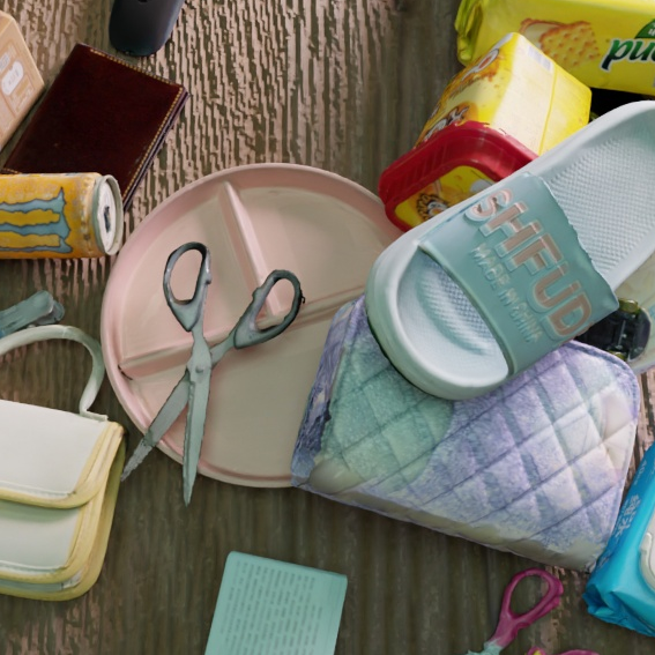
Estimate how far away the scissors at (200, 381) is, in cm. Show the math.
Edge pixels: (199, 242), (124, 480)
True size across the line of sight ~ 16.3 cm
Size in pixels = sqrt((199 - 124)**2 + (480 - 242)**2) = 250 px
Focal length ~ 1060 px
Depth = focal length * true size / size in pixels = 1060 * 16.3 / 250 = 69.1 cm
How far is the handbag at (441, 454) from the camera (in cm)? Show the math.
Edge pixels: (313, 382), (628, 472)
True size across the line of sight ~ 20.1 cm
Size in pixels = sqrt((628 - 313)**2 + (472 - 382)**2) = 328 px
Depth = focal length * true size / size in pixels = 1060 * 20.1 / 328 = 65.0 cm
